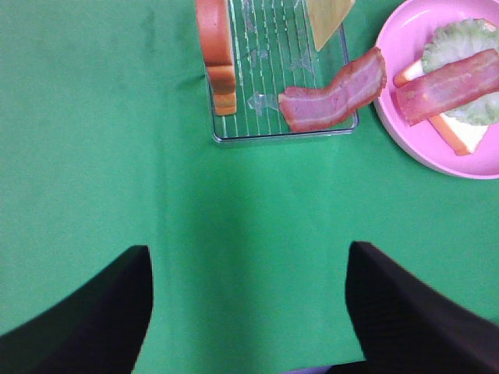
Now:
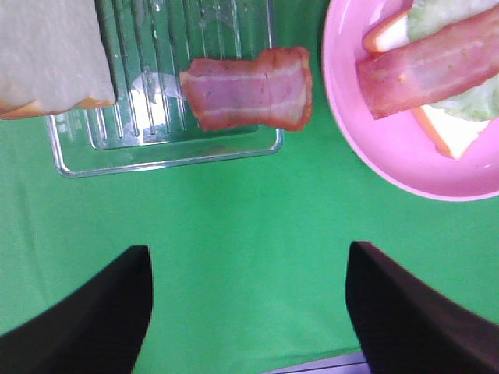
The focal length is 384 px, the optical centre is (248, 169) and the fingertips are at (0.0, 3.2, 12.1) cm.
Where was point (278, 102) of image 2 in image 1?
[355, 94]
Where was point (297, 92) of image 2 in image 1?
[373, 76]
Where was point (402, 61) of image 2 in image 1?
[423, 85]
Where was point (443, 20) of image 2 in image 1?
[443, 62]
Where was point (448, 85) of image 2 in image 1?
[455, 99]
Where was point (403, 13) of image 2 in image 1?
[417, 60]
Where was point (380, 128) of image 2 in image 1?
[412, 133]
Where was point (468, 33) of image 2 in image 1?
[461, 68]
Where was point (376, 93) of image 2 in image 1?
[409, 107]
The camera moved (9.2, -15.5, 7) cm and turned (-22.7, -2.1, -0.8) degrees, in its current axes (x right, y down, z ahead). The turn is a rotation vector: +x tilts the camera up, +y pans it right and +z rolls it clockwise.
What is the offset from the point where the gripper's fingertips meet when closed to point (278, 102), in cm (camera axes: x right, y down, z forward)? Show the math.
Match in image 1: (355, 94)
Lens distortion: small
With the camera's turn undone = (355, 94) rotated by (22.7, 2.1, 0.8) degrees = (394, -88)
Disparity in y = -88 - 102 = -190 px
Pixels from centre = -88 - 169 = -257 px
Depth = (focal length · move down - pixels from centre · move ahead) / disparity = (384 · (-15.5) - (-257) · 7) / (-190) = (-5952 - (-1799)) / (-190) = -4153 / (-190) = 21.9 cm
Right of the camera = (x - centre x) · depth / focal length = (278 - 248) · 21.9 / 384 = 1.7 cm
Down from the camera = (y - centre y) · depth / focal length = (102 - 169) · 21.9 / 384 = -3.8 cm
Offset = (right, down, depth) - fingertips = (1.7, -3.8, 21.9) - (0.0, 3.2, 12.1) = (1.7, -7.0, 9.8) cm
Between the fingers? no
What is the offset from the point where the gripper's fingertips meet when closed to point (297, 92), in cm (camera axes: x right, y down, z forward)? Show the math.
Match in image 1: (373, 76)
Lens distortion: small
With the camera's turn undone = (373, 76) rotated by (22.7, 2.1, 0.8) degrees = (420, -114)
Disparity in y = -114 - 92 = -206 px
Pixels from centre = -114 - 169 = -283 px
Depth = (focal length · move down - pixels from centre · move ahead) / disparity = (384 · (-15.5) - (-283) · 7) / (-206) = (-5952 - (-1981)) / (-206) = -3971 / (-206) = 19.3 cm
Right of the camera = (x - centre x) · depth / focal length = (297 - 248) · 19.3 / 384 = 2.5 cm
Down from the camera = (y - centre y) · depth / focal length = (92 - 169) · 19.3 / 384 = -3.9 cm
Offset = (right, down, depth) - fingertips = (2.5, -3.9, 19.3) - (0.0, 3.2, 12.1) = (2.5, -7.1, 7.2) cm
Between the fingers? no
